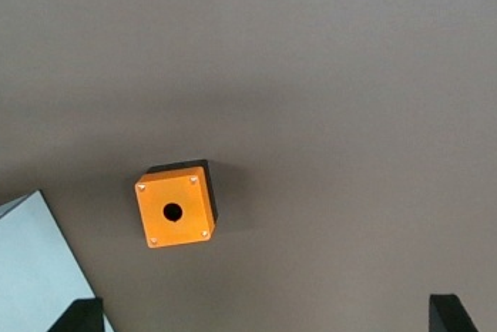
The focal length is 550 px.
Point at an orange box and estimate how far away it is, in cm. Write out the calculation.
Position in the image: (175, 197)
Opposite edges: (140, 210), (213, 198)
Apparent span = sqrt((213 - 140)**2 + (210 - 198)**2) = 74 px
Physical span ~ 8.1 cm
Depth = focal length * physical span / apparent span = 550 * 8.1 / 74 = 60.2 cm
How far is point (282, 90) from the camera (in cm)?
64.5
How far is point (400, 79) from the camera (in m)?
0.641
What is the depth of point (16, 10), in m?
0.628
